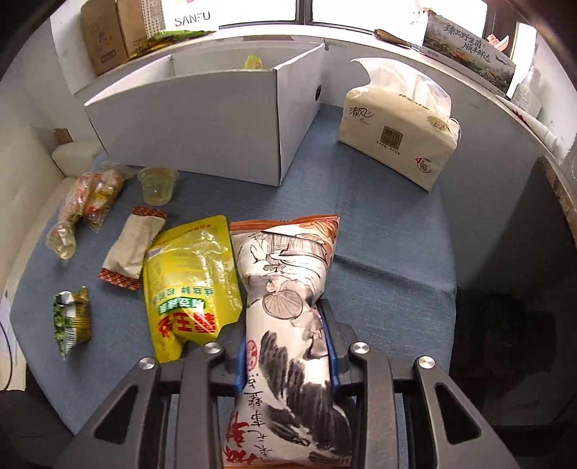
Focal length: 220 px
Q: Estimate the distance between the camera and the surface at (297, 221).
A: About 14 cm.
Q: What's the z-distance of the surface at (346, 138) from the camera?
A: About 25 cm.
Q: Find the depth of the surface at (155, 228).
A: About 18 cm.
